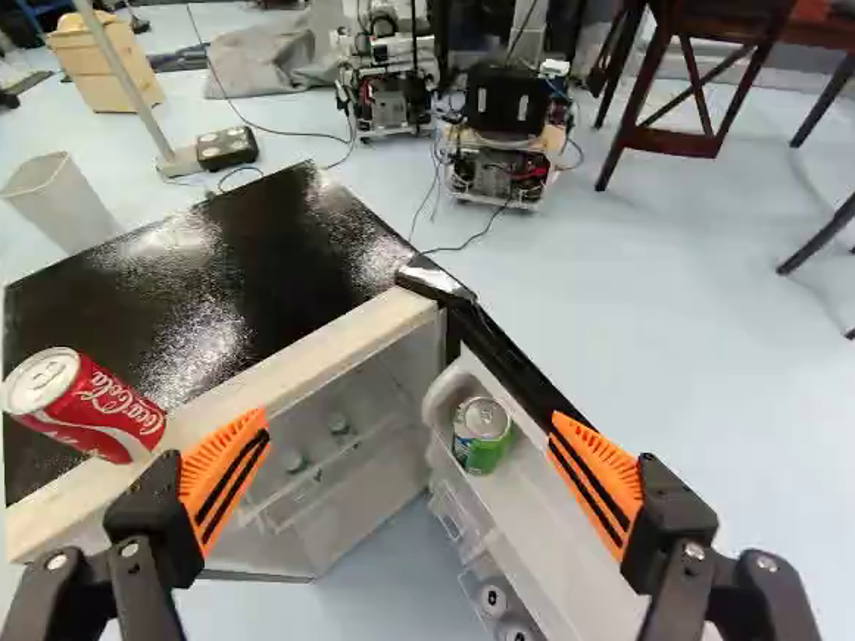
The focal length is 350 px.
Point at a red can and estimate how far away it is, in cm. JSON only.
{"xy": [94, 406], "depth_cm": 25.3}
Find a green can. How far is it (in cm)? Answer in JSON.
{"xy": [481, 438], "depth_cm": 35.9}
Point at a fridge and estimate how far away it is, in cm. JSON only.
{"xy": [265, 252], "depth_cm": 46.1}
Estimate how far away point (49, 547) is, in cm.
28.8
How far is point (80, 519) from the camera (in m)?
0.292
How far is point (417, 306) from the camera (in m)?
0.389
